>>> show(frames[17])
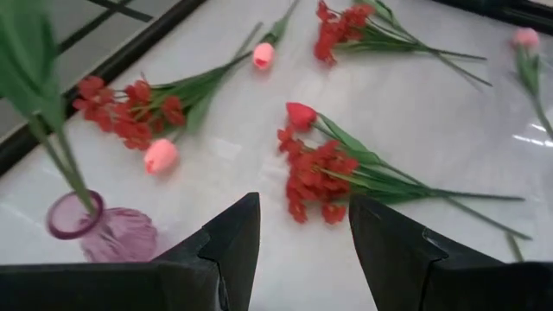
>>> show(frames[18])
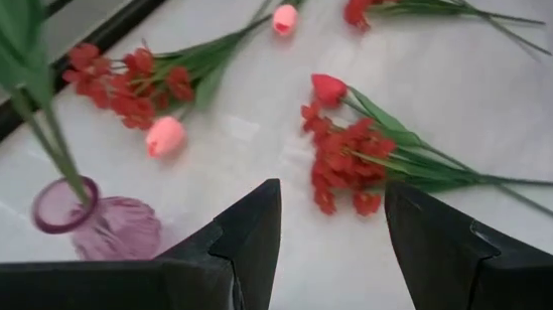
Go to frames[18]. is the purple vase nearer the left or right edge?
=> left
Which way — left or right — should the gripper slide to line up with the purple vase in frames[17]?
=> left
